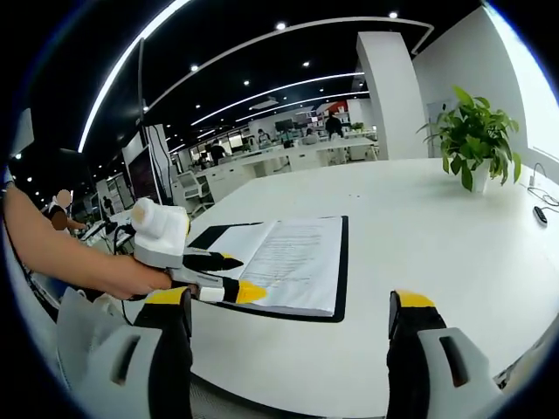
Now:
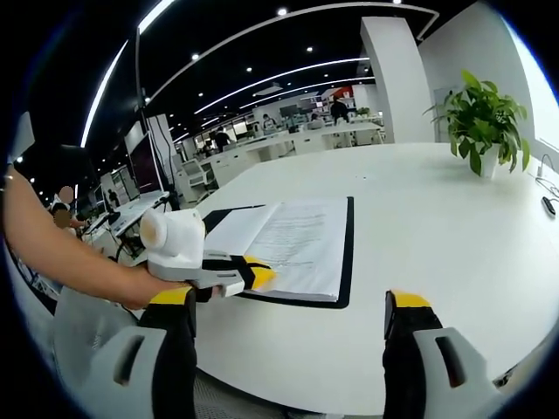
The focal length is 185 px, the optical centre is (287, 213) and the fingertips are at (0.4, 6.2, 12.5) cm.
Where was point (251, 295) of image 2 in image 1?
[251, 310]
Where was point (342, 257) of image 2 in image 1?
[338, 274]
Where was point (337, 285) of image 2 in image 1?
[333, 301]
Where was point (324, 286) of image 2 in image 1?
[321, 302]
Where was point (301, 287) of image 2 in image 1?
[299, 302]
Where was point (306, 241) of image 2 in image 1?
[302, 259]
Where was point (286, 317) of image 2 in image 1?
[286, 331]
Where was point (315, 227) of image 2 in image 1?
[311, 246]
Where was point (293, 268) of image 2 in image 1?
[291, 283]
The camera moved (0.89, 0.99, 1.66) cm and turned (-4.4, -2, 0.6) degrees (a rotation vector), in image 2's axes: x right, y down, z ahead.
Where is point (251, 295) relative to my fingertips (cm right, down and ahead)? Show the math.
In image 1: (251, 310)
Lens distortion: too large to triangulate
Estimated depth: about 26.4 cm
Right of the camera: about -5.6 cm
Down from the camera: about 12.9 cm
Offset = (right, down, depth) - fingertips = (-5.6, 12.9, 26.4) - (0.4, 6.2, 12.5) = (-6.0, 6.7, 13.9) cm
If I closed now, would that point be between the fingertips? no
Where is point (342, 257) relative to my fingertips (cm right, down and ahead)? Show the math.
In image 1: (338, 274)
Lens distortion: small
Corrected for the turn = (338, 274) rotated by (4.4, 2, -0.6) degrees = (344, 259)
Disparity in x = 344 - 342 = 2 px, too small to triangulate
Estimated depth: about 27.3 cm
Right of the camera: about 8.7 cm
Down from the camera: about 6.9 cm
Offset = (right, down, depth) - fingertips = (8.7, 6.9, 27.3) - (0.4, 6.2, 12.5) = (8.3, 0.7, 14.8) cm
If I closed now, would that point be between the fingertips? no
